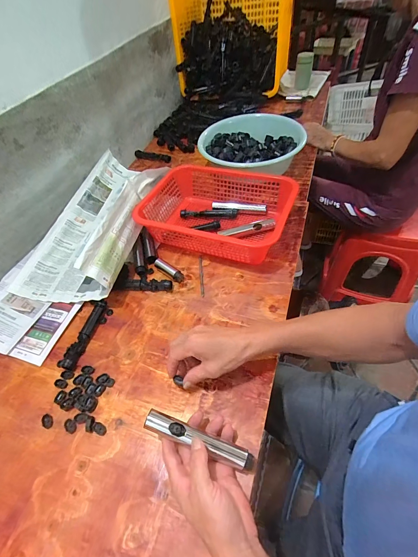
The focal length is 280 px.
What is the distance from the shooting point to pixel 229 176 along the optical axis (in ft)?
2.31

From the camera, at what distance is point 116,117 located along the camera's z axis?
861 millimetres

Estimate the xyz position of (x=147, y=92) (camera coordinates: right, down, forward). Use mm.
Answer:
(-218, -658, 994)

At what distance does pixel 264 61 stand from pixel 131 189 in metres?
0.83

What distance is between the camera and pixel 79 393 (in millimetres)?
470

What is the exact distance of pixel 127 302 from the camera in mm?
588

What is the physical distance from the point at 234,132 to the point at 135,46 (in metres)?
0.41

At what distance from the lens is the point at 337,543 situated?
0.39 meters

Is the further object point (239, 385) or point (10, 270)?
point (10, 270)

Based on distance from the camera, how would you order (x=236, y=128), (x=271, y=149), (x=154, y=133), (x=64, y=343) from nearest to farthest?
1. (x=64, y=343)
2. (x=271, y=149)
3. (x=236, y=128)
4. (x=154, y=133)

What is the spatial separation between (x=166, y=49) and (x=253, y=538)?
1.35 metres

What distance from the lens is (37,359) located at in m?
0.52

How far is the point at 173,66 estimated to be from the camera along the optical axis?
1081mm

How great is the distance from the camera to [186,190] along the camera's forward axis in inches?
30.28

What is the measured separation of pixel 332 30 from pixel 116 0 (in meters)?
1.83

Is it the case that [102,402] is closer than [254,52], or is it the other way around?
[102,402]

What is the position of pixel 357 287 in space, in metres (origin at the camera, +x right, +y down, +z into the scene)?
(0.716, 0.042, 1.357)

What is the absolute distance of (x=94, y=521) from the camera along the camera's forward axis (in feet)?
1.20

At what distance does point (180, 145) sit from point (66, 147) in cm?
39.9

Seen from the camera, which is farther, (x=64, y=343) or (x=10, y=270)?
(x=10, y=270)

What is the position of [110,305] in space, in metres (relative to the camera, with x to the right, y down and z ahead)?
(-0.208, 0.057, 0.591)

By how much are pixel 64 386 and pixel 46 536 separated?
195mm

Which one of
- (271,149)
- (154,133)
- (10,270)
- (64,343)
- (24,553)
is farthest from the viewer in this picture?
(154,133)
